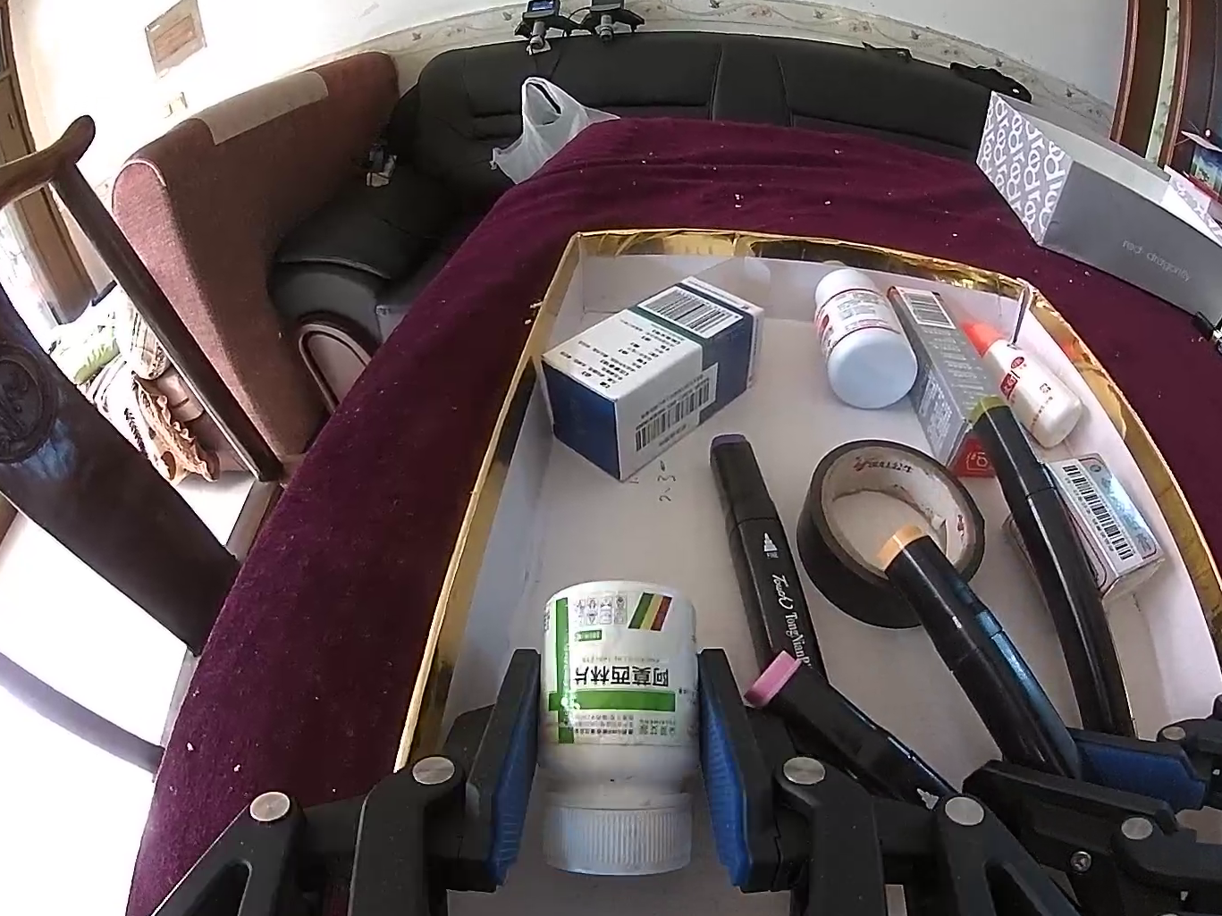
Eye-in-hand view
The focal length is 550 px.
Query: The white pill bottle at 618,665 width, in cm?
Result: My estimate is 3.0 cm.
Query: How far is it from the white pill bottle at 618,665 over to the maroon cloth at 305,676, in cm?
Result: roughly 9.8 cm
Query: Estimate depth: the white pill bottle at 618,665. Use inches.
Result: It's roughly 3.9 in from the lens.
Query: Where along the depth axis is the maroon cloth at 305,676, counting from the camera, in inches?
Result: The camera is 5.4 in from the maroon cloth at 305,676.
